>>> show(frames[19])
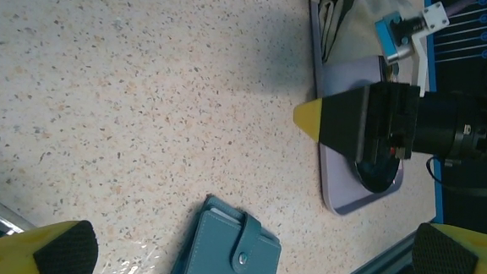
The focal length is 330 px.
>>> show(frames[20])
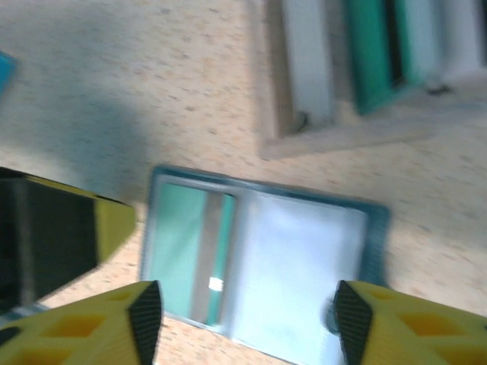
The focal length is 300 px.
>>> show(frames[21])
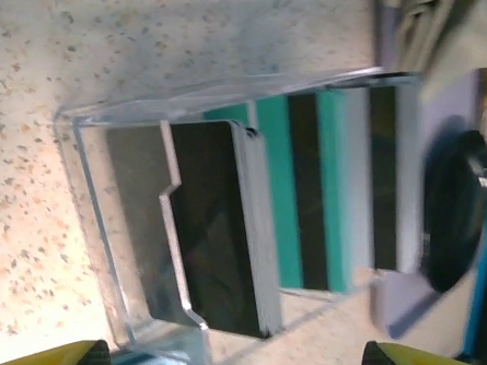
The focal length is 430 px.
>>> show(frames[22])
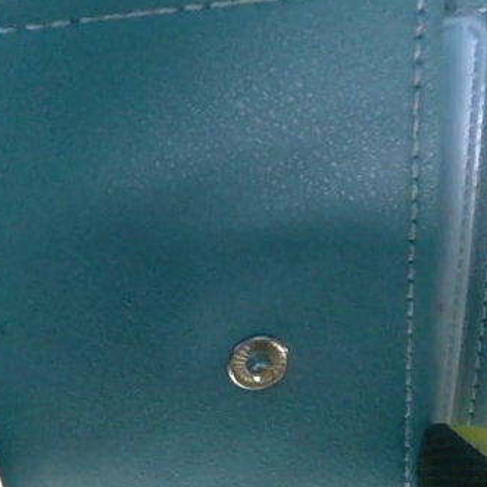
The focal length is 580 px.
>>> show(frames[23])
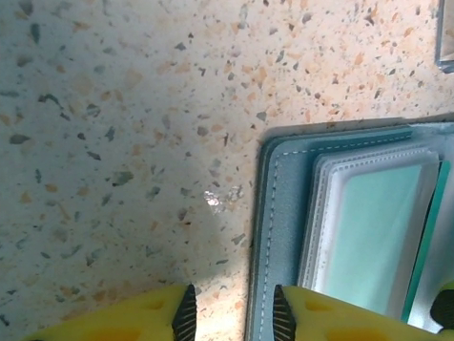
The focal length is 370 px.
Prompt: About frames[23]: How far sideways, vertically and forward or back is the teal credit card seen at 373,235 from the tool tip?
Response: 0.043 metres right; 0.001 metres up; 0.028 metres forward.

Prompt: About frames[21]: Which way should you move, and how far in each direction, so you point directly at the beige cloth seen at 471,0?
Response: 0.136 metres right; 0.069 metres up.

